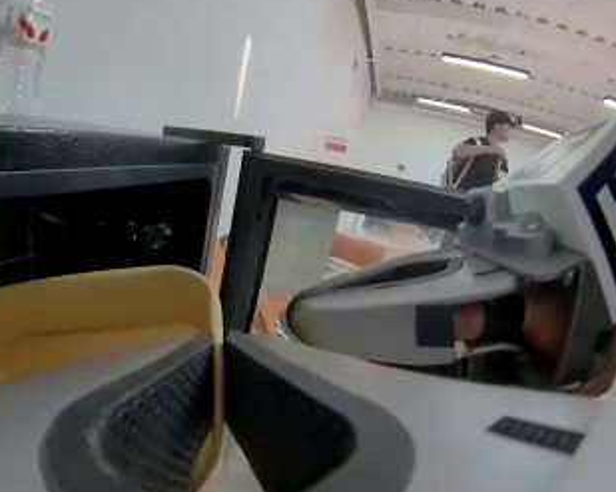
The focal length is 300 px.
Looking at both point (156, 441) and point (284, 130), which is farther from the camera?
point (284, 130)

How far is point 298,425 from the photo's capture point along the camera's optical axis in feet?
0.26

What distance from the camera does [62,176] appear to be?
11.3 centimetres

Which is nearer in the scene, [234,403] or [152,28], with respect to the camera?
[234,403]

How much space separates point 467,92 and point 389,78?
1.33 meters

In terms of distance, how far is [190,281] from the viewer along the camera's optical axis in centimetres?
14.0

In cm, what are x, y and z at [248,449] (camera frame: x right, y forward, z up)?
(-1.7, 9.9, -7.3)

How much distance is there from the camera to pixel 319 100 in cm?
218.8

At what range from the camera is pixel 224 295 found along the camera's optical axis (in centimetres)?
30.8

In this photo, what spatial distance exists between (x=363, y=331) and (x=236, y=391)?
65 millimetres

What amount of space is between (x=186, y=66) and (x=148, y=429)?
80.7 centimetres

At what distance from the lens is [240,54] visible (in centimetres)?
88.4

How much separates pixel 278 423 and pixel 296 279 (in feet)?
0.86

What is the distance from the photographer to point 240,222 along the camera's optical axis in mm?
285

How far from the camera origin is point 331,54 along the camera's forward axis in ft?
7.23

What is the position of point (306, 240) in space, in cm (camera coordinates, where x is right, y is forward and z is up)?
(-0.2, 33.1, 0.6)

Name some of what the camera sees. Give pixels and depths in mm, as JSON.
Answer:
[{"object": "container", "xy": [58, 323], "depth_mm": 127}]

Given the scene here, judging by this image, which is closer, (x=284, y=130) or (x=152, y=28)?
(x=152, y=28)
